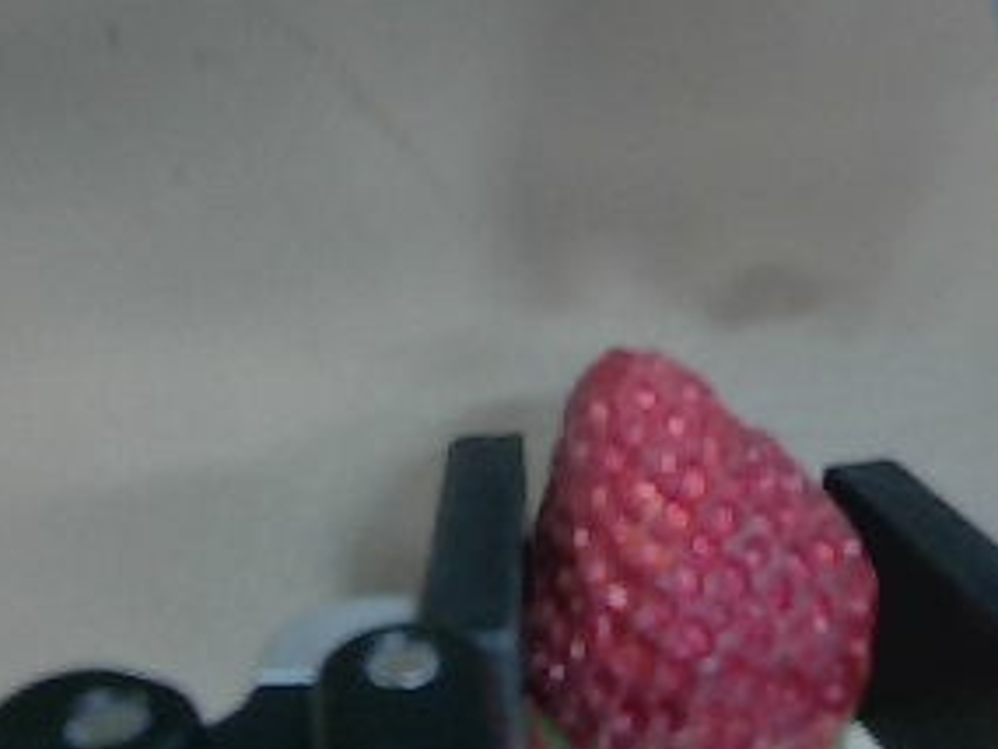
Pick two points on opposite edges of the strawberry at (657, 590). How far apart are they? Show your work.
Real size ≈ 2.8 cm
Opposite edges: (530, 579), (872, 609)
Size in the image = √((872 − 530)² + (609 − 579)²) = 343 px
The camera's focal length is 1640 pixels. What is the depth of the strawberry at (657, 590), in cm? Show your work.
Distance from the camera = focal length × real size ÷ size in the image = 1640 × 2.8 ÷ 343 = 13.4 cm
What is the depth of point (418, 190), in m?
0.15
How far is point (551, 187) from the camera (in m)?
0.15
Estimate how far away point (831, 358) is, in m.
0.15
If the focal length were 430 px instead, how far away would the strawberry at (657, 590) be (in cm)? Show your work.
Distance from the camera = focal length × real size ÷ size in the image = 430 × 2.8 ÷ 343 = 3.5 cm
